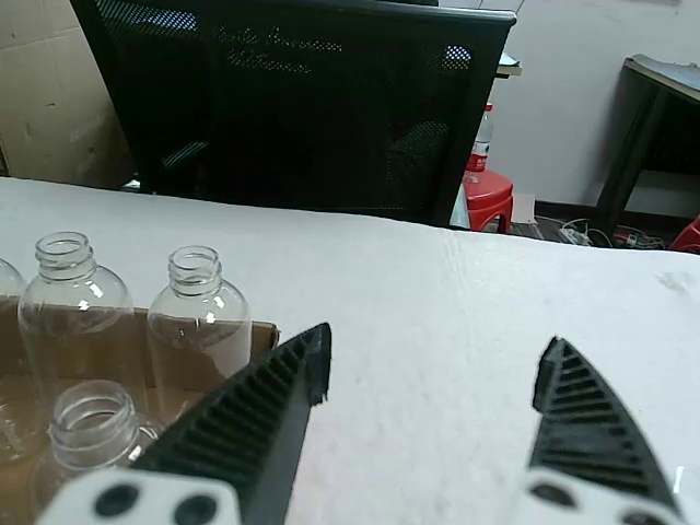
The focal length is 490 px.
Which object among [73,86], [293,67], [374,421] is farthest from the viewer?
[73,86]

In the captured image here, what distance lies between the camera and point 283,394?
10.5 centimetres

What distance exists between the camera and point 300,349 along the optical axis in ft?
0.41

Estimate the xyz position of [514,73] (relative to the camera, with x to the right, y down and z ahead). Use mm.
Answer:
(468, -575, 1505)

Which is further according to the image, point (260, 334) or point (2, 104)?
point (2, 104)

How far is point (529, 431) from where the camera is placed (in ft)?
0.91

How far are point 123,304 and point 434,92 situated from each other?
0.41m

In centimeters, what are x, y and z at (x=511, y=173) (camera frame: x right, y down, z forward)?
(64.7, -38.5, 212.1)

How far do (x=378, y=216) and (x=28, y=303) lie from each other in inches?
20.05

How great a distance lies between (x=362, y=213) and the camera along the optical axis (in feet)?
2.15

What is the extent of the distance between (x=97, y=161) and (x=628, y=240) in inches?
76.82

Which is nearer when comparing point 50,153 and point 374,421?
point 374,421

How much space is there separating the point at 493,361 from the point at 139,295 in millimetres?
244

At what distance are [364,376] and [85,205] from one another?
1.004ft

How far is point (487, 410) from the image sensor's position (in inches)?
11.26

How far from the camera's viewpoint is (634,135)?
1.91 m

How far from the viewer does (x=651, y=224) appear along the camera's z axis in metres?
2.13

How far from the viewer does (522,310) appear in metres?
0.37

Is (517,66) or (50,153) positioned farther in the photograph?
(517,66)

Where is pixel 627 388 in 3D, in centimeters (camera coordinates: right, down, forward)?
(16.8, 7.9, 31.2)

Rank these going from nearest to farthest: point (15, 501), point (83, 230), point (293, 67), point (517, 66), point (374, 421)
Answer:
point (15, 501) → point (374, 421) → point (83, 230) → point (293, 67) → point (517, 66)

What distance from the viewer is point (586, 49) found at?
6.068 ft

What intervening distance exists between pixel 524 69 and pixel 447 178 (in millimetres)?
1519
